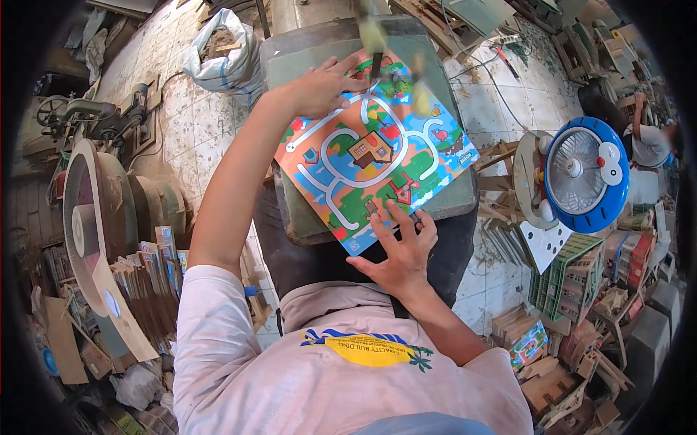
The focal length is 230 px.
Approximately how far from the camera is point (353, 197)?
0.370 metres

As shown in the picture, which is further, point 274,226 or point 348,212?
point 274,226

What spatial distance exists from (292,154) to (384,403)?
38.4 centimetres

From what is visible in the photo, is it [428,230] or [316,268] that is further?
[316,268]

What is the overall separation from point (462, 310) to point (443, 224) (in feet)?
3.074

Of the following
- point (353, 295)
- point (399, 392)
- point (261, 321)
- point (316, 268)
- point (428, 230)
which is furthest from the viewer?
point (261, 321)

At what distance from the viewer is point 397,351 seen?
269 mm

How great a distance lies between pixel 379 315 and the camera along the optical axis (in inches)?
15.31

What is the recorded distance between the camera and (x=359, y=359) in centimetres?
24.2

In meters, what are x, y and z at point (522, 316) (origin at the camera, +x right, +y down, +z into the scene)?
(1.057, 0.587, 0.993)

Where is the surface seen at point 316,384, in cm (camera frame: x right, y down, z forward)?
(-3.8, 17.6, 19.2)

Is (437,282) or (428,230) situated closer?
(428,230)

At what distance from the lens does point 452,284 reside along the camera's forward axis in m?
0.450

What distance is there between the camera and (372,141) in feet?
1.172

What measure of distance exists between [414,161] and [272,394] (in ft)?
1.266

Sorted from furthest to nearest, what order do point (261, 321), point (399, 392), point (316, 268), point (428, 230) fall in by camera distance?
point (261, 321)
point (316, 268)
point (428, 230)
point (399, 392)

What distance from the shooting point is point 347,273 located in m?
0.474

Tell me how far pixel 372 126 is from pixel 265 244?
1.241ft

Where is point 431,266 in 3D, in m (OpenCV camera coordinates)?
(0.164, 0.094, 0.438)

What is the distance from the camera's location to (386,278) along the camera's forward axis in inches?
13.67

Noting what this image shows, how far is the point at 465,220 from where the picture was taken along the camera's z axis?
438 mm

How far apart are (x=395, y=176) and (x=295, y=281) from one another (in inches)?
12.44

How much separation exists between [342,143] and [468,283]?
3.545 feet
